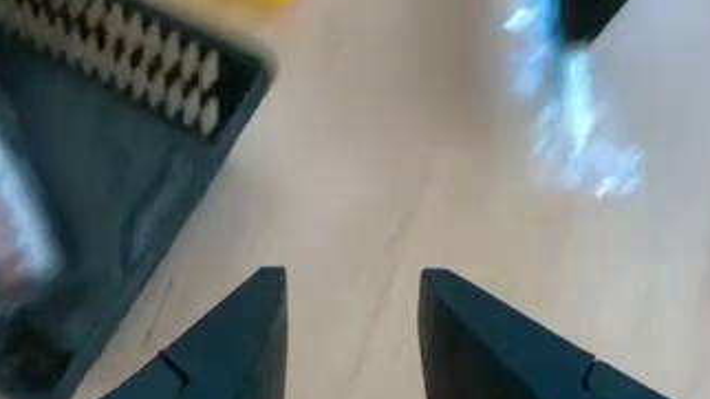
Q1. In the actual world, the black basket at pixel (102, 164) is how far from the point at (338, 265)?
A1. ~8.7 centimeters

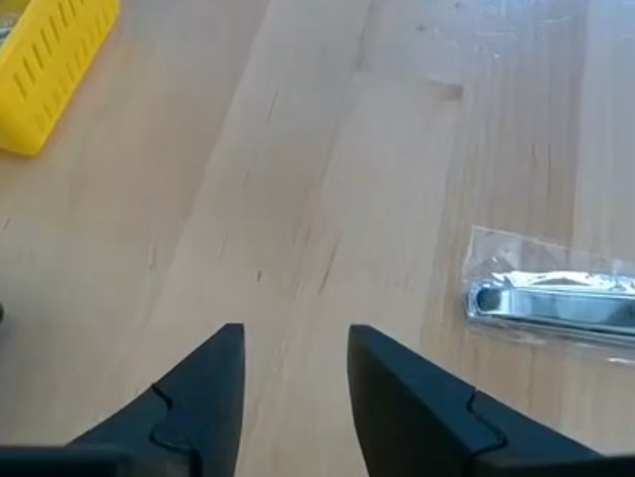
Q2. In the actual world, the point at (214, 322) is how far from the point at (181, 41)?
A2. ~13.7 centimeters

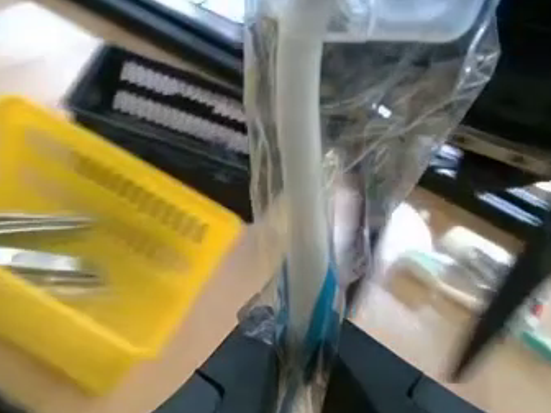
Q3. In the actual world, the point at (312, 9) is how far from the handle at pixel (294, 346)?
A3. ~5.5 centimeters

